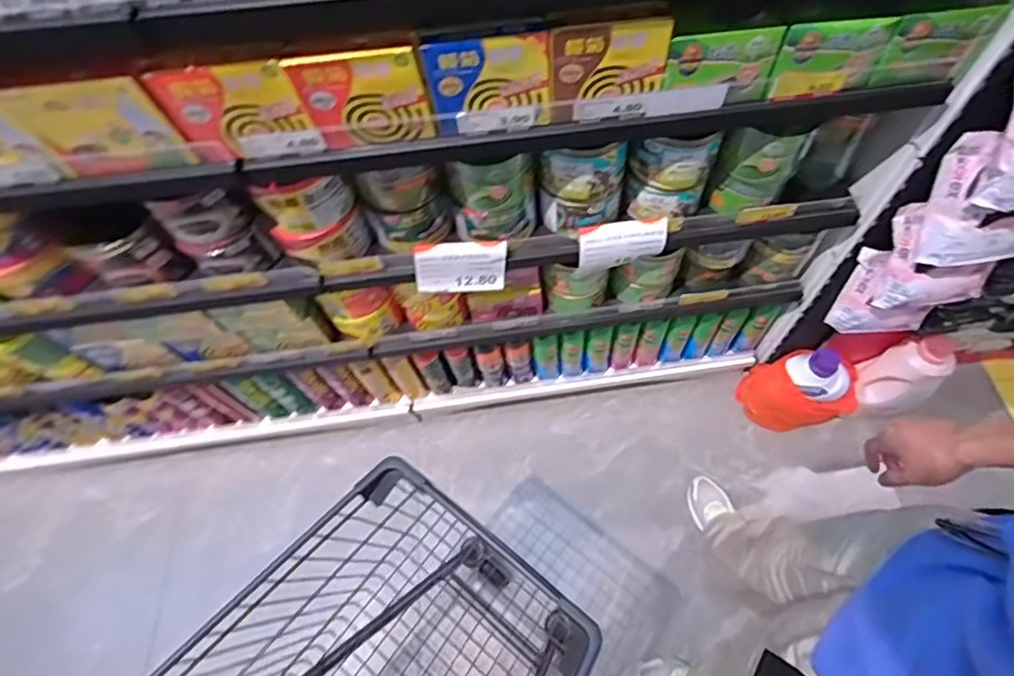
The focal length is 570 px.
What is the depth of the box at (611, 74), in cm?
65.9
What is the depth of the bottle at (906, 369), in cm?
137.6
